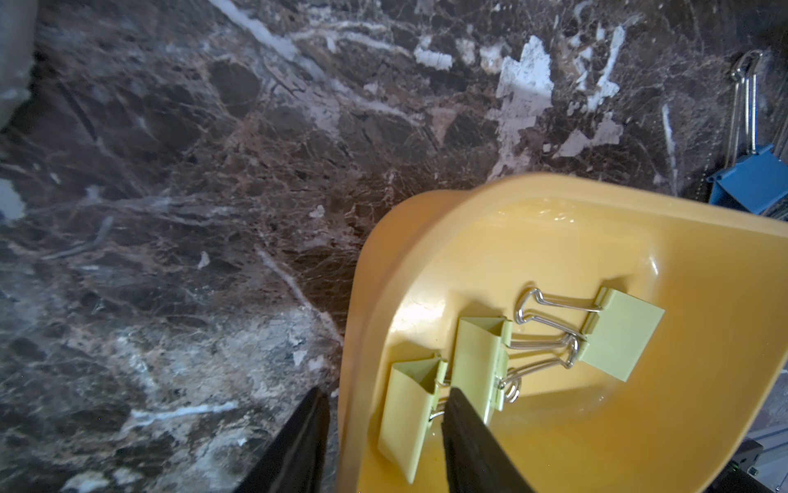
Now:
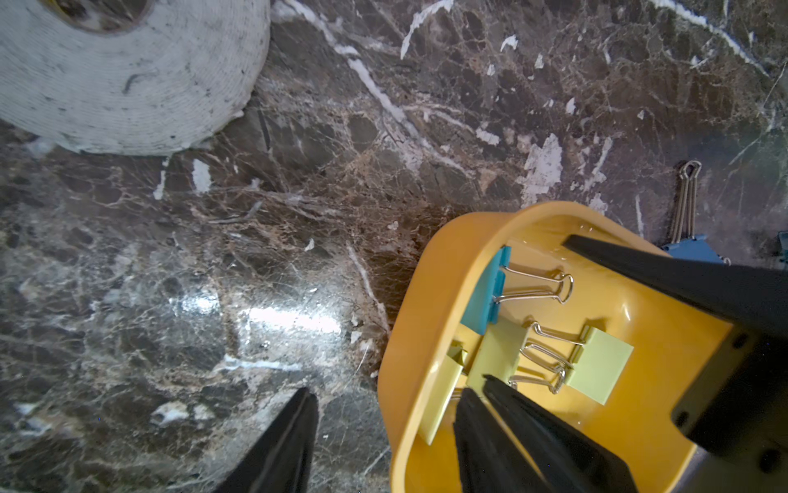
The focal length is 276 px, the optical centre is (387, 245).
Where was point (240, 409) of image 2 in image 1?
[173, 463]
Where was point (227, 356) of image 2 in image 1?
[134, 412]
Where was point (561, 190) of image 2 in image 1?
[554, 117]
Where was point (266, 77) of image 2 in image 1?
[51, 27]
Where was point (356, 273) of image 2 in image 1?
[280, 282]
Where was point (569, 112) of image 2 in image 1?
[555, 0]
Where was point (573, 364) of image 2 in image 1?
[586, 335]
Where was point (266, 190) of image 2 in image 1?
[114, 198]
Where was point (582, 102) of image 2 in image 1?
out of view
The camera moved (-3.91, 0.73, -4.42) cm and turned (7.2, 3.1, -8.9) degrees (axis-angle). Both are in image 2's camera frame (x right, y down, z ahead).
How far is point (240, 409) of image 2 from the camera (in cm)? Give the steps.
In image 1: (173, 463)
Lens distortion: small, but non-square pixels can throw off triangulation
Depth by eye ≈ 15.6 cm
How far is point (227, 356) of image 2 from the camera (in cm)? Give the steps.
In image 1: (134, 412)
Lens distortion: small, but non-square pixels can throw off triangulation
Depth by eye ≈ 14.8 cm
